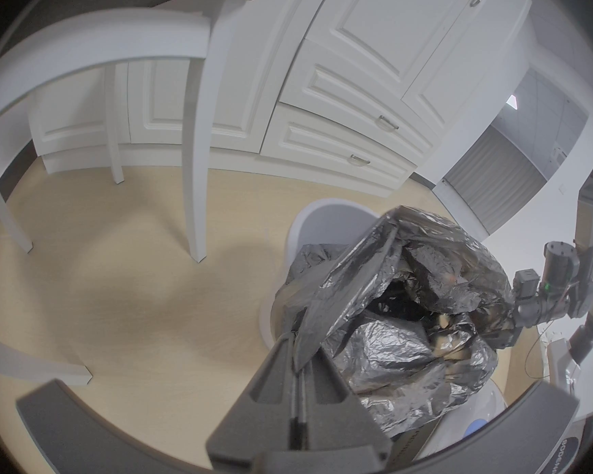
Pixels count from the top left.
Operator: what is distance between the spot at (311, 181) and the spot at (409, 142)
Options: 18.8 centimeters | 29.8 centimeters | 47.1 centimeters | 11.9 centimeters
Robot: 47.1 centimeters
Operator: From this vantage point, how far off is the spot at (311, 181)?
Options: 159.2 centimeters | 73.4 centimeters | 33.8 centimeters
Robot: 73.4 centimeters
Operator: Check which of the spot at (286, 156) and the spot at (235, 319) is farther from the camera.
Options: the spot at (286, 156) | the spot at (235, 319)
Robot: the spot at (286, 156)
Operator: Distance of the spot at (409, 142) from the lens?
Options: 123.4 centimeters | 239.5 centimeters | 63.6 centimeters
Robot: 63.6 centimeters
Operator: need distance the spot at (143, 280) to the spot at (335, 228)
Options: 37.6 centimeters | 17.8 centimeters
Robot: 37.6 centimeters
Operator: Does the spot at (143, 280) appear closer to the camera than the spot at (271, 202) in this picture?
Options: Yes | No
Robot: Yes
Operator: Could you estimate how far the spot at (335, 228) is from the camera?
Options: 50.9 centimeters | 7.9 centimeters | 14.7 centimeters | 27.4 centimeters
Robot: 27.4 centimeters
